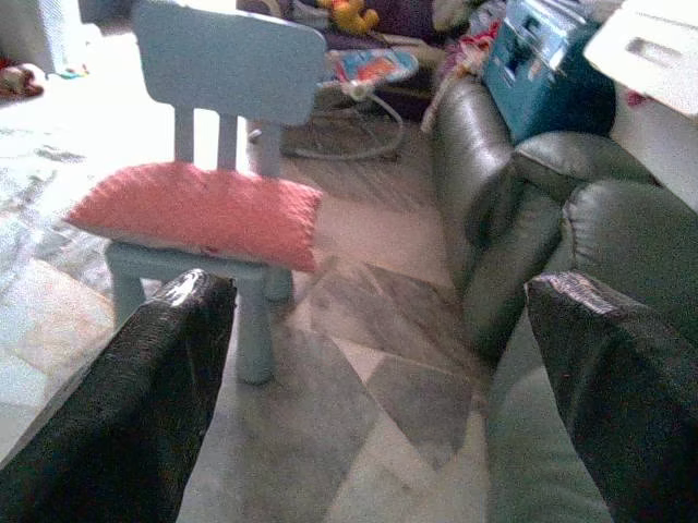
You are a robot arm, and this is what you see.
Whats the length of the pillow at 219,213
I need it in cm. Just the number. 39.4
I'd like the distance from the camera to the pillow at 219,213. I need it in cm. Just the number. 78.2
